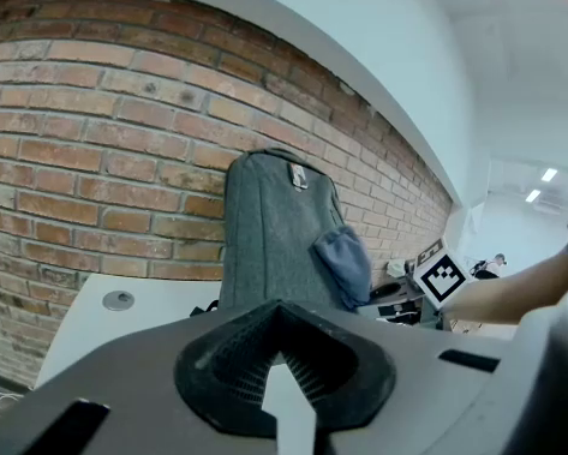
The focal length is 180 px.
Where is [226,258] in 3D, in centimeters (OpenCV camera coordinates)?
(-8.8, 4.9, 26.7)

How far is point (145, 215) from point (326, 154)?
0.52 meters

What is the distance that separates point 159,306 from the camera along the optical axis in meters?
0.31

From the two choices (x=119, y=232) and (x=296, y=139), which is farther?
(x=296, y=139)

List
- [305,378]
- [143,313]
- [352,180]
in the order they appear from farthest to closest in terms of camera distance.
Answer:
[352,180] > [143,313] > [305,378]

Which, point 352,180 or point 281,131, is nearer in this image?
point 281,131

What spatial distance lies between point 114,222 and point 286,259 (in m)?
0.38

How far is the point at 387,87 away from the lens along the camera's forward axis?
40.5 centimetres

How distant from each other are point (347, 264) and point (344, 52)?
19.16 inches

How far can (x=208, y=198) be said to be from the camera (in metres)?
0.40

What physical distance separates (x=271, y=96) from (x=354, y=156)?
364 millimetres

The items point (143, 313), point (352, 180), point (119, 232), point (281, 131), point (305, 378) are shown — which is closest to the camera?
point (305, 378)

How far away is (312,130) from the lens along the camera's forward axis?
0.48 m

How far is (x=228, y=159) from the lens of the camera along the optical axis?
0.40 meters

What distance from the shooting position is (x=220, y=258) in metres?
0.46

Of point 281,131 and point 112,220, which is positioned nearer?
point 112,220

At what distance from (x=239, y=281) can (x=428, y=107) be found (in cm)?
95.9

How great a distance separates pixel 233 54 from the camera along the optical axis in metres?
0.31

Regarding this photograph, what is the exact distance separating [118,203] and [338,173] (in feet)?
2.05

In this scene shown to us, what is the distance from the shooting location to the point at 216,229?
43.2 centimetres

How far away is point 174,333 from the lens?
2.60 inches

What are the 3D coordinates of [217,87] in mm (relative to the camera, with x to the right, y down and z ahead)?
(-148, -319, 326)

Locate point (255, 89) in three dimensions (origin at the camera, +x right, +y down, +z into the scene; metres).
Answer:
(-0.068, -0.339, 0.369)
